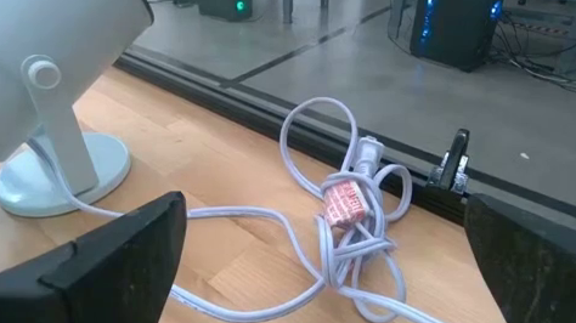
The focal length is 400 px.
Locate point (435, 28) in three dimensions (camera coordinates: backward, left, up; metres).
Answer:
(-2.616, -0.985, 0.888)

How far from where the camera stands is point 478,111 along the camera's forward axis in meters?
2.13

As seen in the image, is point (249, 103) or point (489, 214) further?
point (249, 103)

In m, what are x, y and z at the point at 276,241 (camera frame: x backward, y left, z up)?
(-0.272, 0.008, -0.055)

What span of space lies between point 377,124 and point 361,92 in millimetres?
362

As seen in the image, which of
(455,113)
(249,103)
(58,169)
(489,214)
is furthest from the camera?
(455,113)

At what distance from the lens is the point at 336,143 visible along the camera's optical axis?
342 mm

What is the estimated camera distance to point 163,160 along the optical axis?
1.143 feet

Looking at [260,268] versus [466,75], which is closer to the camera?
[260,268]

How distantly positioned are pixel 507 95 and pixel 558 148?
53.8cm

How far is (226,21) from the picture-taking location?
333.5cm

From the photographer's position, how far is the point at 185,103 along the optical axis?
431 millimetres

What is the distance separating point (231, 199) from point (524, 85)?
2557mm

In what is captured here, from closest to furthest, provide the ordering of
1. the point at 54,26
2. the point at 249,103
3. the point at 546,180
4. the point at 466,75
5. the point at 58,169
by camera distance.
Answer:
the point at 54,26 → the point at 58,169 → the point at 249,103 → the point at 546,180 → the point at 466,75

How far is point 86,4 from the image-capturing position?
0.25 m

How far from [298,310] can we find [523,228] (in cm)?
17.0

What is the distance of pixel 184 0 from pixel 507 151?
3.18 m

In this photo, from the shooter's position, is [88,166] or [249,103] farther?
[249,103]

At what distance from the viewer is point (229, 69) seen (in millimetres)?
2611

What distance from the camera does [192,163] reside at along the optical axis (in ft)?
1.13

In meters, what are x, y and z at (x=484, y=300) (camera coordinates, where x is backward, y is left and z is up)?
(-0.232, -0.116, -0.082)

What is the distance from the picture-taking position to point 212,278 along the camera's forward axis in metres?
0.25

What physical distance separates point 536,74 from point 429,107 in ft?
2.85
